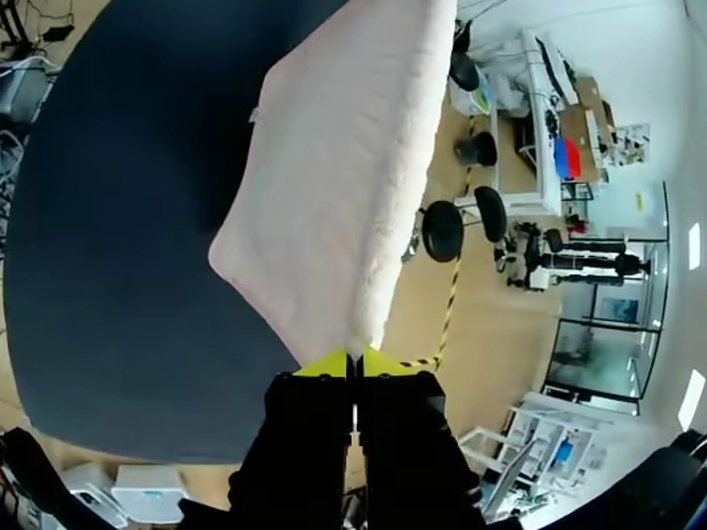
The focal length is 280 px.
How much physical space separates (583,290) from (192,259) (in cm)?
518.0

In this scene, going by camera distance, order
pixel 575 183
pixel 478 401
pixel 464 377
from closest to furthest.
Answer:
pixel 464 377 < pixel 478 401 < pixel 575 183

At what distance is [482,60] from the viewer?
1.871 metres

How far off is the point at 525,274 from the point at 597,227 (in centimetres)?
262.9

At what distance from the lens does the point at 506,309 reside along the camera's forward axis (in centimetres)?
251.6

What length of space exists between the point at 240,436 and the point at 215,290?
297mm

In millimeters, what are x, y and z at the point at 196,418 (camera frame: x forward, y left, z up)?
(399, 287, -285)

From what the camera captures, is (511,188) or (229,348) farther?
(511,188)

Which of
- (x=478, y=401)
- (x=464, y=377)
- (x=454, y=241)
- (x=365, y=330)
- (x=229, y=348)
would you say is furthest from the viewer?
(x=478, y=401)

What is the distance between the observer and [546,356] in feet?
11.911

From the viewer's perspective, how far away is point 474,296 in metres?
2.137

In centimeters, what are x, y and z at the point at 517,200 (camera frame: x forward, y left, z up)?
(147.2, -99.9, 38.3)

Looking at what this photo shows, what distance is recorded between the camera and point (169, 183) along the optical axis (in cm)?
36.1

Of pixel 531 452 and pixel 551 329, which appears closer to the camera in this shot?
pixel 531 452

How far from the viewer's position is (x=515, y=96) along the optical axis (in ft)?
6.557

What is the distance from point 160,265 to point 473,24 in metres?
2.570

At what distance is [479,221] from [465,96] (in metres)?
1.006

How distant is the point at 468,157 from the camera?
180.1 centimetres

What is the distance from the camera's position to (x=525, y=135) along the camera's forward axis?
233.8 cm

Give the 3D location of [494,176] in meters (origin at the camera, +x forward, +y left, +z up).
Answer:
(1.915, -1.102, 0.680)

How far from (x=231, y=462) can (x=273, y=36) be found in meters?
0.876

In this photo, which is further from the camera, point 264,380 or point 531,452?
point 531,452

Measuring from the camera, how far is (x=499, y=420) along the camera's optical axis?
281.9 centimetres
